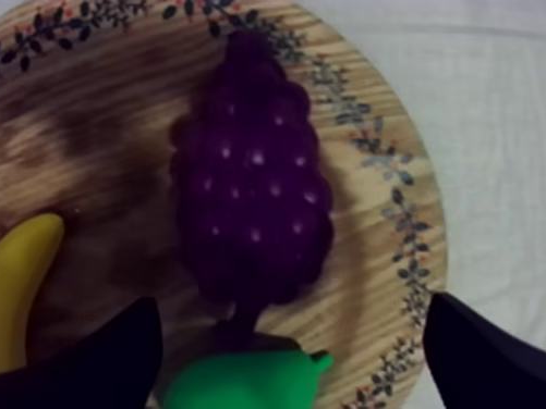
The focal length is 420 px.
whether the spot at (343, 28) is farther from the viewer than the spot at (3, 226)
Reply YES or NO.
YES
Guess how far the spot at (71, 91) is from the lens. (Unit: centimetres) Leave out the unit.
18.8
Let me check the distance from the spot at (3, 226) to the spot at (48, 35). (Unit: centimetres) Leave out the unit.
10.2
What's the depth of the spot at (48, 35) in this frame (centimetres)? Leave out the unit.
17.9
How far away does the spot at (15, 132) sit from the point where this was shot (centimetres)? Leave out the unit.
18.4
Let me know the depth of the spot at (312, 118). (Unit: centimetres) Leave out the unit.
21.0
